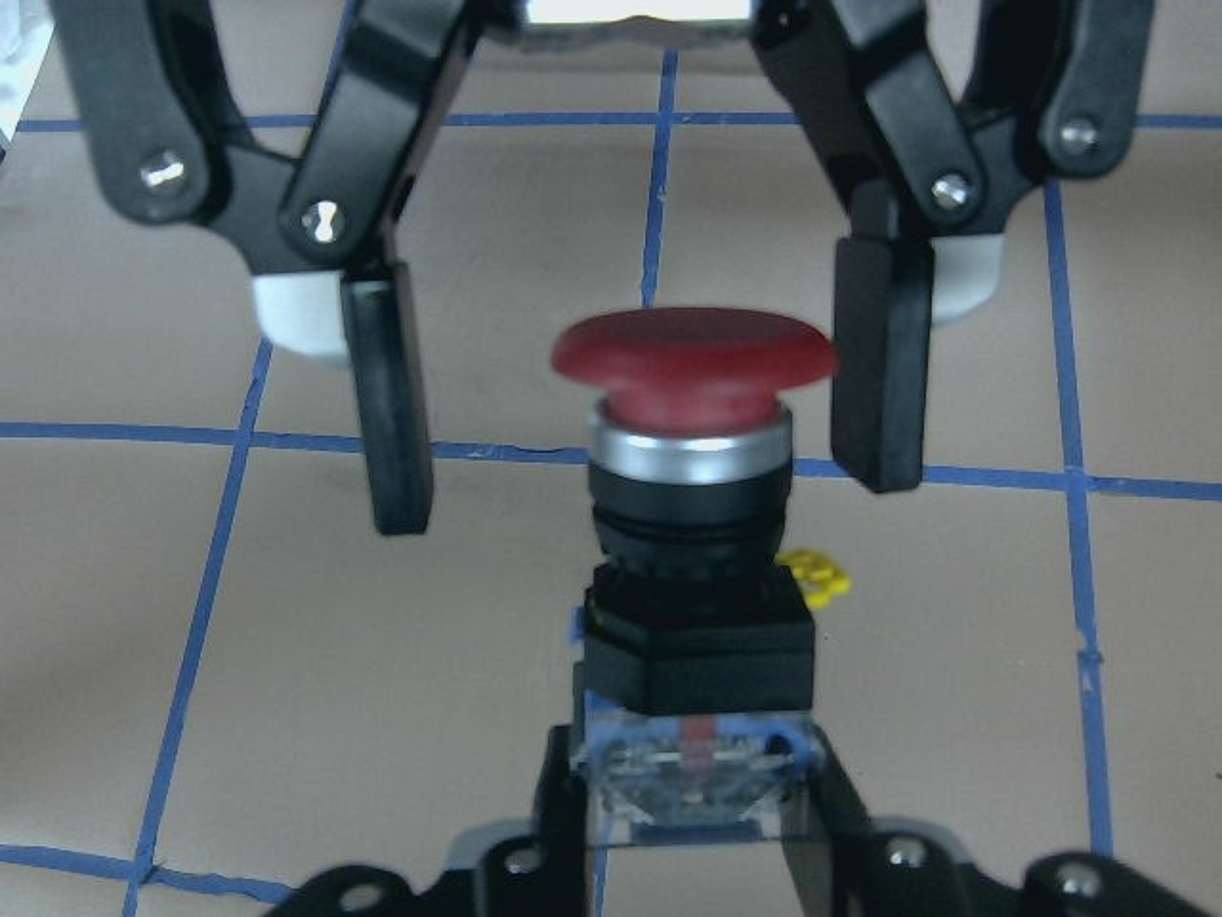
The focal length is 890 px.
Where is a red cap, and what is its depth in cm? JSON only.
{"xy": [684, 371], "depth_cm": 12.1}
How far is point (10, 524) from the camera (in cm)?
53.6
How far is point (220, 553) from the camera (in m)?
0.515
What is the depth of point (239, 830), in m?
0.461
